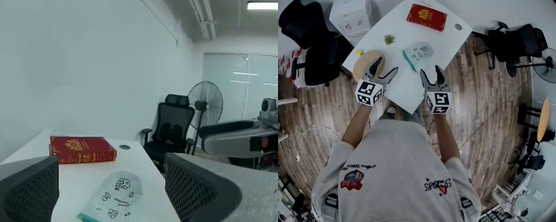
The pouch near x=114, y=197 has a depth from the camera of 35 cm.
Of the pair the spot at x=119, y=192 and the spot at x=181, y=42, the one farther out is the spot at x=181, y=42.
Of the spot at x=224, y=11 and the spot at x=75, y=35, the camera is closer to the spot at x=75, y=35.
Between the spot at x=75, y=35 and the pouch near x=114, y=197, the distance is 98 cm.
